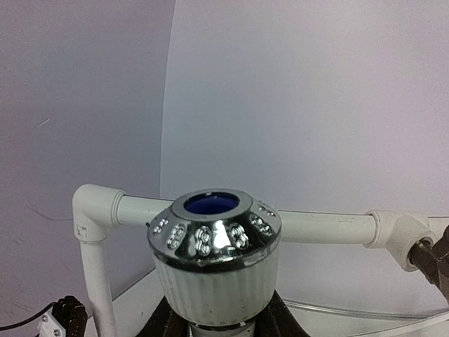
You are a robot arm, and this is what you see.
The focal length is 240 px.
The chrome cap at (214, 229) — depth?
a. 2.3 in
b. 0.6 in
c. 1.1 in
a
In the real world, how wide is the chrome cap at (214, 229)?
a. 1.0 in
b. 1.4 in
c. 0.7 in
b
